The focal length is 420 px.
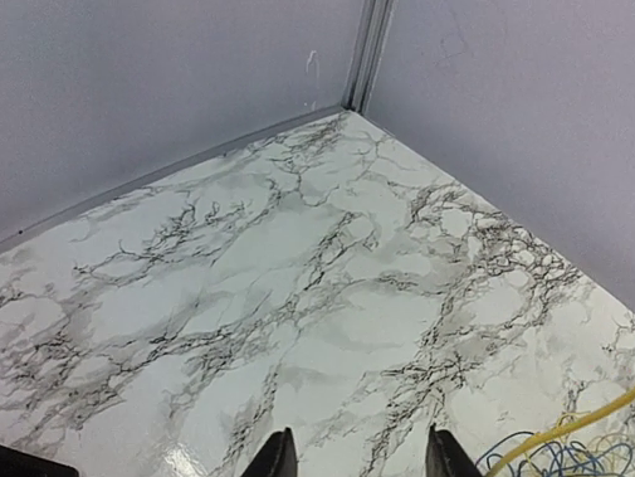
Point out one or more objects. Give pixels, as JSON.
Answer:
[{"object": "yellow cable", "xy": [633, 392]}]

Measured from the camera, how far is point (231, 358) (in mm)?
340

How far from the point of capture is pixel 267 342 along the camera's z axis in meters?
0.36

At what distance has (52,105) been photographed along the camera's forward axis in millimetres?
362

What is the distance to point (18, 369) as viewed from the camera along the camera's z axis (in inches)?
11.62

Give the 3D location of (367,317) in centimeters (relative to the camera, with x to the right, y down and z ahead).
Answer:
(4.6, 7.3, 38.5)

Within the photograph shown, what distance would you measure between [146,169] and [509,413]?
0.49 m

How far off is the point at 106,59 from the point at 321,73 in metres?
0.33

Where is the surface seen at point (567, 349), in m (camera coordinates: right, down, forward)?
(0.260, 0.118, 0.381)

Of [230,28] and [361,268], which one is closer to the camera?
[361,268]

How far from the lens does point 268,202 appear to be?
47.9cm

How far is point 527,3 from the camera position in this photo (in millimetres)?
425

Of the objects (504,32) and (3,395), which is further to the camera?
(504,32)

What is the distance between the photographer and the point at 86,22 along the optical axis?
334mm

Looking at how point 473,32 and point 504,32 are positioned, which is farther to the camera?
point 473,32

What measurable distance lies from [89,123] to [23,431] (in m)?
0.31

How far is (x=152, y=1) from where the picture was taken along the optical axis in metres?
0.37

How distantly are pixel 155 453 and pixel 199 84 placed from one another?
0.40m
